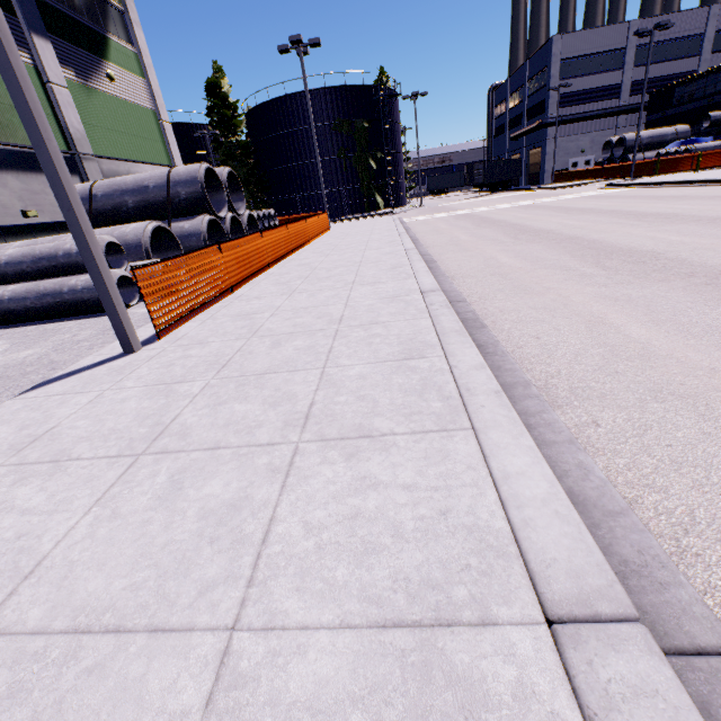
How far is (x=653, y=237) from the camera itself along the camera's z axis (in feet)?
28.4

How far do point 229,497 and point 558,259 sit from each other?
828cm

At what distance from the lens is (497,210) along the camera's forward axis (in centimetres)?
2228

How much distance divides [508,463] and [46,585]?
8.31 feet

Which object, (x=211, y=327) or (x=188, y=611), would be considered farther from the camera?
(x=211, y=327)

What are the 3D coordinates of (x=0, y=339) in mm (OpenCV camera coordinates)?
(-7867, -455, 7879)

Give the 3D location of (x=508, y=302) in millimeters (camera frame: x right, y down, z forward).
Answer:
(2352, -921, 5723)

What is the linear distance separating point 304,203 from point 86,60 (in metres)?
25.2

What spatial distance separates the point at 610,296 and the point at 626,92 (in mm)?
54500

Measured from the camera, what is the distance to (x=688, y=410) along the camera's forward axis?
2.76 m

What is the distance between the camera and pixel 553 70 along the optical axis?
136 ft

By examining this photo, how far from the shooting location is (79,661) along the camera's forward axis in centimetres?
147

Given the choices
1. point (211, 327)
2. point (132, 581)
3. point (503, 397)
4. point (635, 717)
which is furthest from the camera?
point (211, 327)

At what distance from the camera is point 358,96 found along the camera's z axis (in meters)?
37.2

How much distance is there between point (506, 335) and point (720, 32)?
62.1 meters

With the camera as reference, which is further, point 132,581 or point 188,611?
point 132,581

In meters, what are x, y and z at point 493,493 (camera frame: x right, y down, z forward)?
(0.72, 0.72, 1.96)

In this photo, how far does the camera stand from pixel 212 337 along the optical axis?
5324 millimetres

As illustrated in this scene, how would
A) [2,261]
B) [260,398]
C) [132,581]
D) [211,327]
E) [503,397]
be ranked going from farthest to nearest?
[2,261]
[211,327]
[260,398]
[503,397]
[132,581]

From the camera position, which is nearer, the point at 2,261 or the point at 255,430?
the point at 255,430

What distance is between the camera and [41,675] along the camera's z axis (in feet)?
4.74

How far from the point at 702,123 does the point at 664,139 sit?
20.4ft

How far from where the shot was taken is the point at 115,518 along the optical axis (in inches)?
86.1
